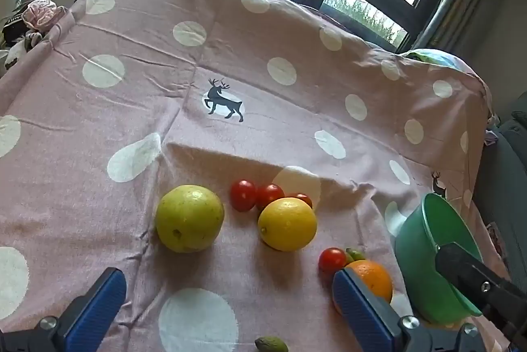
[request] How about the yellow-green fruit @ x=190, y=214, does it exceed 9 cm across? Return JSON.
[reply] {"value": false}
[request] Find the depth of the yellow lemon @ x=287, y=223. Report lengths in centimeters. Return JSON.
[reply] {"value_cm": 20.9}
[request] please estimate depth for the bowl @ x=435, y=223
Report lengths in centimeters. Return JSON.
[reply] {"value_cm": 30.3}
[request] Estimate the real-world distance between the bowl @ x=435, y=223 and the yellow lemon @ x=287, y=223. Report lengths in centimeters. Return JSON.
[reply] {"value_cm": 29.8}
